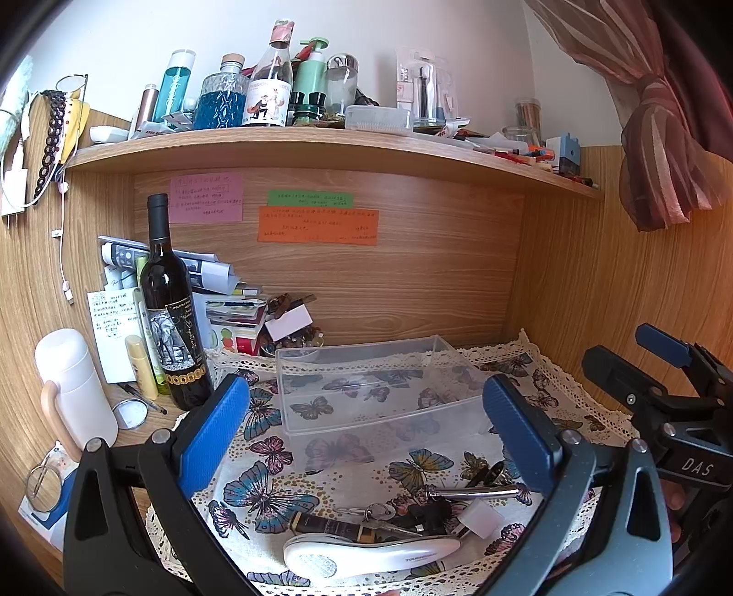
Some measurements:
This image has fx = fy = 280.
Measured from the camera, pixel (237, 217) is 43.2 cm away.
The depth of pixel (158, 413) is 29.8 cm.
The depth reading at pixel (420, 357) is 47.7 cm.
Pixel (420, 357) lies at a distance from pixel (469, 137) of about 36.3 cm.
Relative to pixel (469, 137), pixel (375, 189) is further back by 13.2 cm.
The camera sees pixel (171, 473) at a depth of 4.8 cm.
